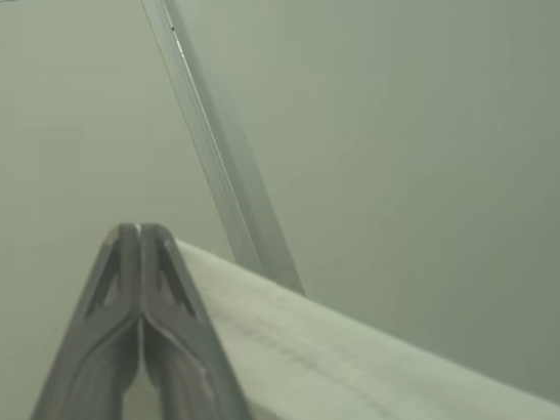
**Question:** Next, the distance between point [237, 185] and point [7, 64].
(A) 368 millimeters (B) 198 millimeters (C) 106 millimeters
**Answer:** B

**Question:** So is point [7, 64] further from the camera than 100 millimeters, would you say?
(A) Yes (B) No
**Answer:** A

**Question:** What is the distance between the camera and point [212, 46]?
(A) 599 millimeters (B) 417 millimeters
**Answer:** B

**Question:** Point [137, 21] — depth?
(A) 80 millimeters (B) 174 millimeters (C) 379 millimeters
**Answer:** C

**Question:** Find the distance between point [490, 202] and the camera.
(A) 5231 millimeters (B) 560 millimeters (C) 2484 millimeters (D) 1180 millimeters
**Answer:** B

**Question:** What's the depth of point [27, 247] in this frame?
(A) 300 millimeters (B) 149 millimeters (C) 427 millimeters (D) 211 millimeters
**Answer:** A

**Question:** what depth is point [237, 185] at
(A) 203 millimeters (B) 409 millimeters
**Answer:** B

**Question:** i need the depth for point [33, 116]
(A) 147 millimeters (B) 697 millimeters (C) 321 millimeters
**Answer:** C

